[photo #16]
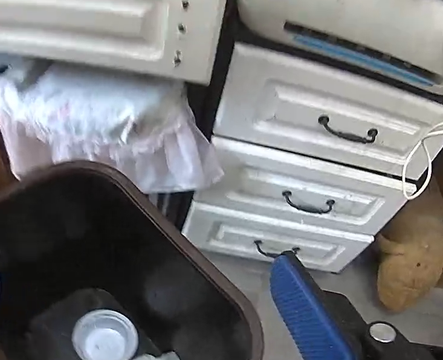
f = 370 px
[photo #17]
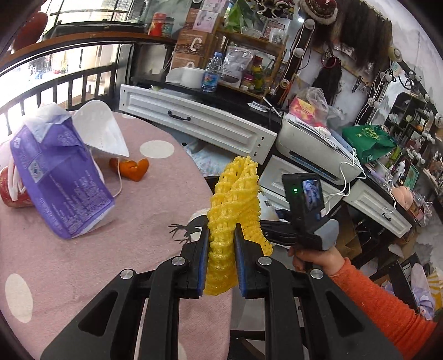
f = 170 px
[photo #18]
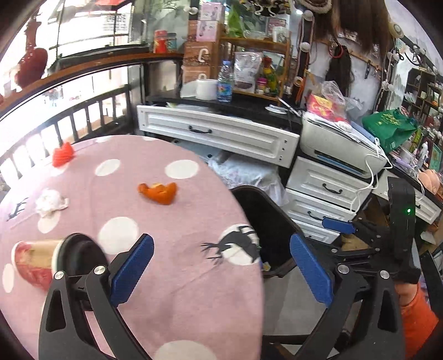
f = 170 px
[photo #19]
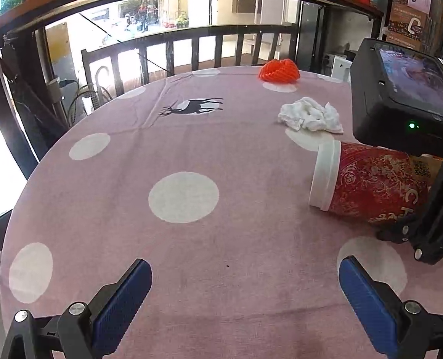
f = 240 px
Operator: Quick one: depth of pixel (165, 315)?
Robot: 14.0 centimetres
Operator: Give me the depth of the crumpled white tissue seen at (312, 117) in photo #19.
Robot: 30.6 centimetres
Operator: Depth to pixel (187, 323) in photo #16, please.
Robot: 42.0 centimetres
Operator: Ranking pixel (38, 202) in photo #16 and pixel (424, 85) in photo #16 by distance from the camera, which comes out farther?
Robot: pixel (424, 85) in photo #16
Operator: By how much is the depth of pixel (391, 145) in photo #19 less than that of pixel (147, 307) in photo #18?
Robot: 4.7 centimetres
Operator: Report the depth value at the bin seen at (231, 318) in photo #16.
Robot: 33.2 centimetres
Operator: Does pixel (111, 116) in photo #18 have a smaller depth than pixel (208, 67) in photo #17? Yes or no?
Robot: no
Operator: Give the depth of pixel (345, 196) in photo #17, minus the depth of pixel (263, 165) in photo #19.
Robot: 43.3 centimetres
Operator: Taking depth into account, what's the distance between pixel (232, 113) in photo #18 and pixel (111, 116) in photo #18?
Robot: 114.6 centimetres
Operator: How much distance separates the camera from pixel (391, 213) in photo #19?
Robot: 15.5 centimetres
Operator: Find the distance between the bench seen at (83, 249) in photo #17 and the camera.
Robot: 13.8 centimetres
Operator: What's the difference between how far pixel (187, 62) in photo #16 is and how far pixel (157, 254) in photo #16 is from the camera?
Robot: 6.3 centimetres
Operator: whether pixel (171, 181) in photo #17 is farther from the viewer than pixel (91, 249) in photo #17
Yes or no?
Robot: yes
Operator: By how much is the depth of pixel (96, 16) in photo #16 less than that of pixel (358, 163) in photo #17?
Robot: 16.1 centimetres
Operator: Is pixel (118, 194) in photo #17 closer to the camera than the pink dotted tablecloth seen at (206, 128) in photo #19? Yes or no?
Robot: yes
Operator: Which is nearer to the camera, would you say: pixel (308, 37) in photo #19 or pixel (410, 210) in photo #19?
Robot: pixel (410, 210) in photo #19
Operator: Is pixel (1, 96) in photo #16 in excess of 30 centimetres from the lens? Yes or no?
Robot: yes
